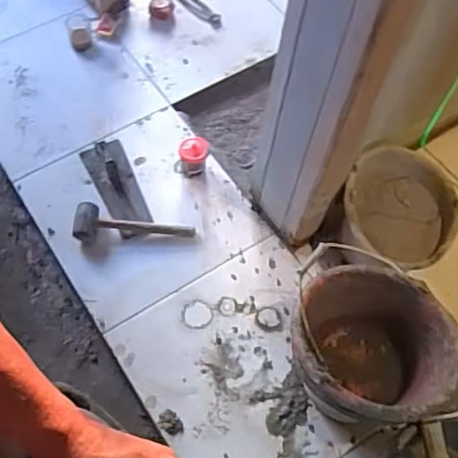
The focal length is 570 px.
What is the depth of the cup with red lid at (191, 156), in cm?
152.4
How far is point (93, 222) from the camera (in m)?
1.405
